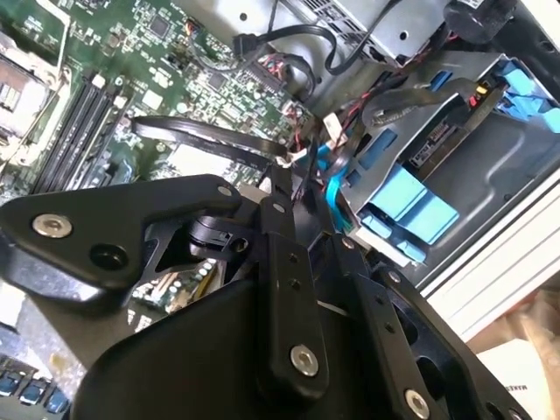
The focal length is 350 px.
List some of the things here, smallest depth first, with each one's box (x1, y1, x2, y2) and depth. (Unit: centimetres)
1. blue plastic latch: [503, 68, 536, 96], 17.2 cm
2. blue plastic latch: [542, 108, 560, 134], 18.0 cm
3. blue plastic latch: [371, 164, 427, 221], 19.9 cm
4. blue plastic latch: [362, 214, 392, 239], 20.3 cm
5. blue plastic latch: [498, 92, 546, 122], 20.5 cm
6. blue plastic latch: [399, 192, 459, 245], 20.9 cm
7. blue plastic latch: [396, 241, 427, 262], 21.3 cm
8. green motherboard: [0, 0, 312, 193], 27.7 cm

